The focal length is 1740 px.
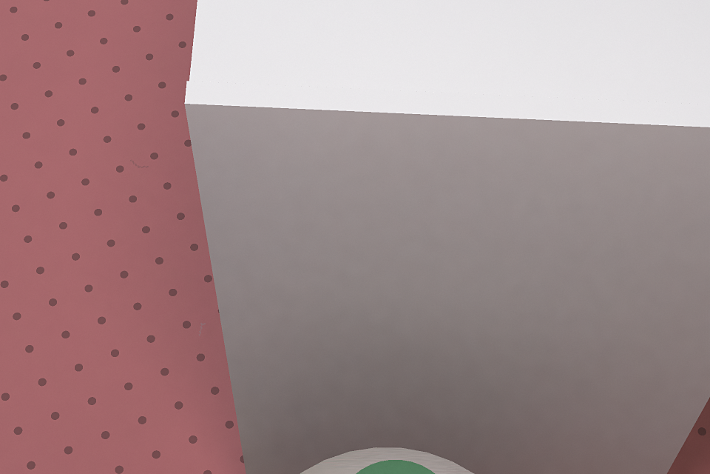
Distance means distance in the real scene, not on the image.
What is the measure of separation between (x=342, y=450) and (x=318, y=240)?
181mm

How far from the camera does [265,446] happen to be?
637mm

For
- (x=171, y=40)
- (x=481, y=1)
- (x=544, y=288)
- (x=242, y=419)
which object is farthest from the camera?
(x=171, y=40)

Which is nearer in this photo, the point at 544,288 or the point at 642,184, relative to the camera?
the point at 642,184

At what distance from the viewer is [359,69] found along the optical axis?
413 mm

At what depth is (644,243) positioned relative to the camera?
0.465 metres

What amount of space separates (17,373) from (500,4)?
0.408 metres

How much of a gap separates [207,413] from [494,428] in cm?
19.0

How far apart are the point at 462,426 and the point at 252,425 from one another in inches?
2.93

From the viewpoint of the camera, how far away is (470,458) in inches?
25.12

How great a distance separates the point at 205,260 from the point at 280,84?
1.265 feet

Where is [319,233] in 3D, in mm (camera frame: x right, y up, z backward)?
(-10, 1, -469)

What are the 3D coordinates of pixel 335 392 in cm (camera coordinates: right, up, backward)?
(-0.7, -5.2, -58.1)

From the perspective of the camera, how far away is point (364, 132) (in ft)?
1.366

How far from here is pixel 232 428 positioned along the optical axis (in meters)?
0.757

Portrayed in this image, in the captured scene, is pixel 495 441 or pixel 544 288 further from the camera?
pixel 495 441

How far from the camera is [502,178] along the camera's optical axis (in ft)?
1.427

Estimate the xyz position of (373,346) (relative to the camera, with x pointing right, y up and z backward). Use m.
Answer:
(0.006, -0.034, -0.542)

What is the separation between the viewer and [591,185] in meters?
0.436

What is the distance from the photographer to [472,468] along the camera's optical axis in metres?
0.649

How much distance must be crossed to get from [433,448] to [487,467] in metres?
0.029

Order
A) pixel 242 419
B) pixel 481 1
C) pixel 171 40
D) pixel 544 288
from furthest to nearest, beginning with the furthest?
1. pixel 171 40
2. pixel 242 419
3. pixel 544 288
4. pixel 481 1
